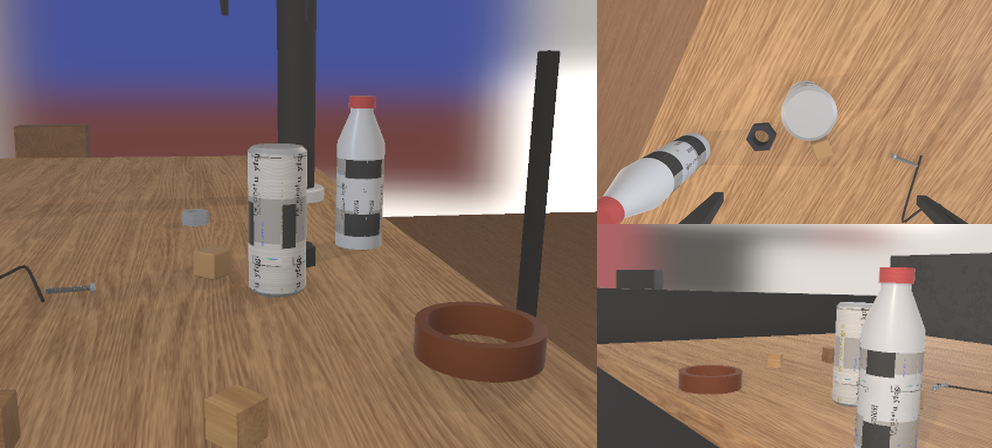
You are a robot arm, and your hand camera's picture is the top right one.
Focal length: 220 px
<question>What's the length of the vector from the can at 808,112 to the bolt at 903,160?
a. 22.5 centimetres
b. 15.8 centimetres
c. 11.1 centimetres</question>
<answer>a.</answer>
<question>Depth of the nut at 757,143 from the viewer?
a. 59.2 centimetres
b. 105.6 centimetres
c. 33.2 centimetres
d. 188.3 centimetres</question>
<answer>c.</answer>
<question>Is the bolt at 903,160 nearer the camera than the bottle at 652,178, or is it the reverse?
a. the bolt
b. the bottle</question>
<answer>b.</answer>
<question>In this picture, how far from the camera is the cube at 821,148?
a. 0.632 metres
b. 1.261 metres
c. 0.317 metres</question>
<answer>c.</answer>
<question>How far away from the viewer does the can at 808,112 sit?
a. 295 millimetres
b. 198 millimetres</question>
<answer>b.</answer>
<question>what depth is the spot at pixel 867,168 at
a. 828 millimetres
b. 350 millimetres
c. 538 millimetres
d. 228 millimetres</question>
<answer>b.</answer>
